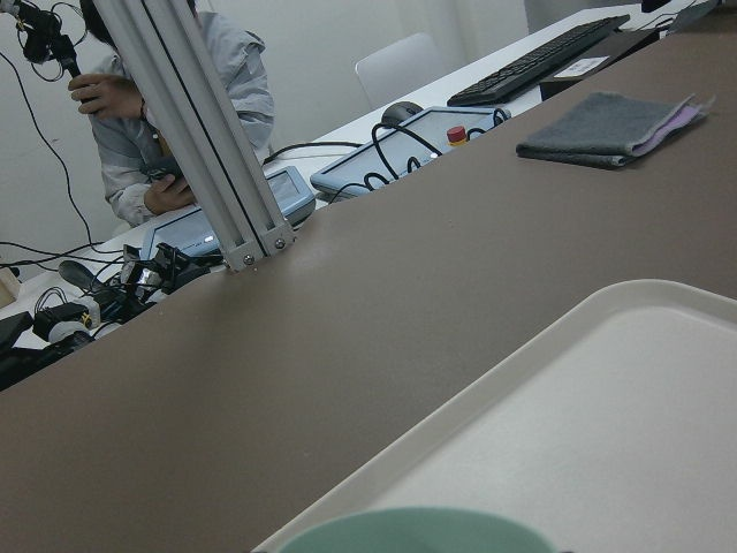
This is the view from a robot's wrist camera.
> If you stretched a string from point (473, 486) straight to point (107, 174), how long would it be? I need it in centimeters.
129.0
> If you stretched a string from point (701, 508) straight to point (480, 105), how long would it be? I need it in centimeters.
96.9
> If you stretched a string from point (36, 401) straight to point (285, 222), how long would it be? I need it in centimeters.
25.6
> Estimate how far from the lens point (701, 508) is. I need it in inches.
7.9
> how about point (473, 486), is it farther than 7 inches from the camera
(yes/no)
yes
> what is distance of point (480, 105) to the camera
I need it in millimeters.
1063
